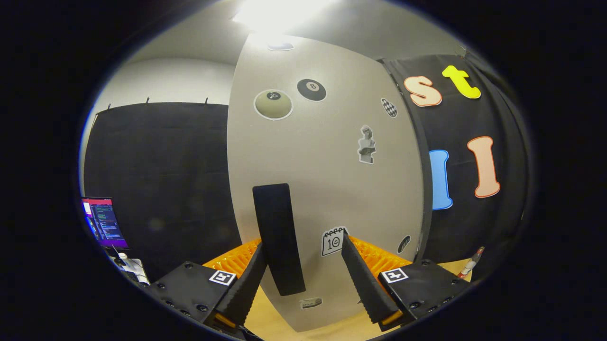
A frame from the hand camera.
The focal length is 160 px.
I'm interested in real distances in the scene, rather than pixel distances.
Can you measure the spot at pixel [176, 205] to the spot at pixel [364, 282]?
99.1 centimeters

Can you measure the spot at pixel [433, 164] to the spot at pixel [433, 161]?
1.3 centimeters

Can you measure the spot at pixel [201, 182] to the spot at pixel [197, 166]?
11.1 centimeters

